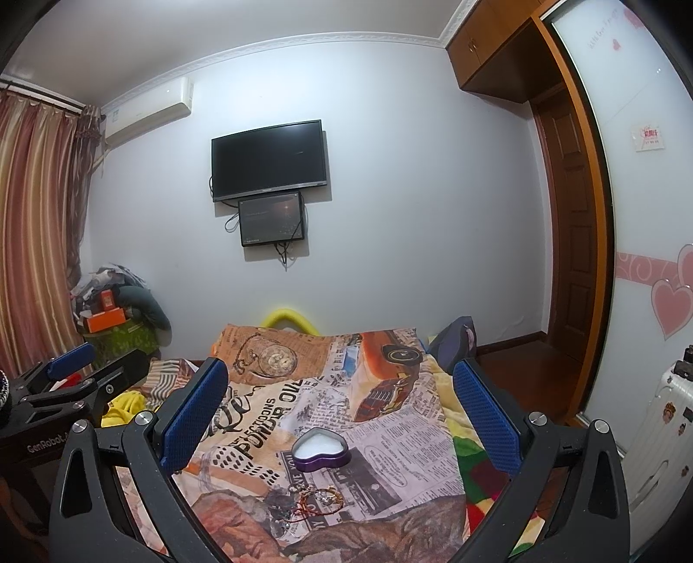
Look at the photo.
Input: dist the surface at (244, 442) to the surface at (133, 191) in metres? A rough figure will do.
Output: 2.0
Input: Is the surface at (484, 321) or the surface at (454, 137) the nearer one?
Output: surface at (454, 137)
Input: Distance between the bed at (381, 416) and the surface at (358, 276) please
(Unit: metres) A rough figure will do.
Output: 1.2
